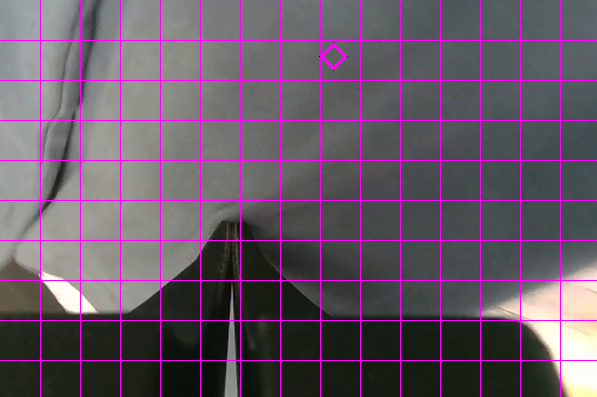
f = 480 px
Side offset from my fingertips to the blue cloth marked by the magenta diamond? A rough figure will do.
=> Right: 22mm.
